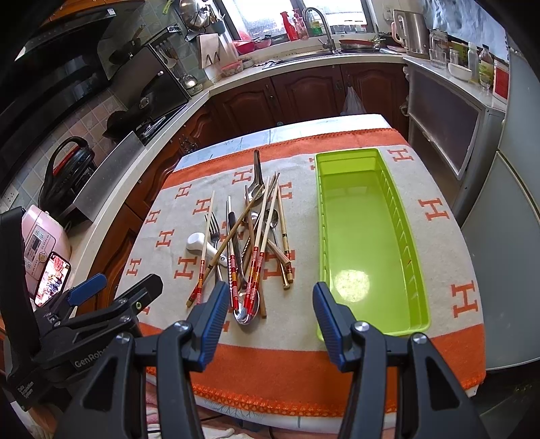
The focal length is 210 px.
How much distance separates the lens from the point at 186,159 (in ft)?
2.089

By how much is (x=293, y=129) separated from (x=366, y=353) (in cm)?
56.7

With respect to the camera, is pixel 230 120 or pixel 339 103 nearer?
pixel 339 103

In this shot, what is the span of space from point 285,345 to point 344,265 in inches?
5.05

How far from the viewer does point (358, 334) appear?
0.241 ft

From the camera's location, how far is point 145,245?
428 mm

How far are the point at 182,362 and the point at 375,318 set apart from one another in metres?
0.221

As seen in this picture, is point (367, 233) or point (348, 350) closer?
point (348, 350)

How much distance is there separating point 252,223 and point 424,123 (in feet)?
3.152

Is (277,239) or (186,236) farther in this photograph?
(186,236)

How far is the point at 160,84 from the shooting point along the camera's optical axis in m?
0.760

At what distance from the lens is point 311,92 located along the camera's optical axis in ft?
2.906

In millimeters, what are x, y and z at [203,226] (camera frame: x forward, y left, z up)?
(395, 133, 13)

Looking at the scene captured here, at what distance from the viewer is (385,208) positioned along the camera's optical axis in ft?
0.938

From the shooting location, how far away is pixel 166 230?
42.9 cm

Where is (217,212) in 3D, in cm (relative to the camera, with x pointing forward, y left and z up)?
(40.5, 10.7, 4.0)

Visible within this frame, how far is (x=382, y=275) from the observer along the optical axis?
0.233 meters

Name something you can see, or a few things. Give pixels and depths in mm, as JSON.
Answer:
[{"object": "green plastic tray", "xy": [405, 236], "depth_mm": 221}]
